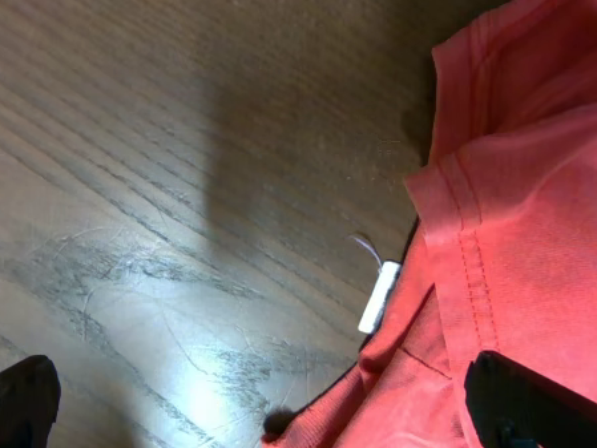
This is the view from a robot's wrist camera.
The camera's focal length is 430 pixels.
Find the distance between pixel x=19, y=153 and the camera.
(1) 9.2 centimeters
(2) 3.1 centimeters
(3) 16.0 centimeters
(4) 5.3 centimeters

(3) 16.0 centimeters

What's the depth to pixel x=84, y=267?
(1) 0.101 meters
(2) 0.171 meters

(2) 0.171 meters

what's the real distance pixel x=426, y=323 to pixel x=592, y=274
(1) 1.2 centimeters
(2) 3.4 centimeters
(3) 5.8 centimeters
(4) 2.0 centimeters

(3) 5.8 centimeters

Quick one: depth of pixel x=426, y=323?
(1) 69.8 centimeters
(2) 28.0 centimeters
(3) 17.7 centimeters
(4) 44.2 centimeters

(3) 17.7 centimeters

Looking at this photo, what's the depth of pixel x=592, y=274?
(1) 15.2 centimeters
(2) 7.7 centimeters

(1) 15.2 centimeters

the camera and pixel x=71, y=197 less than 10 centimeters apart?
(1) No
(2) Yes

(1) No

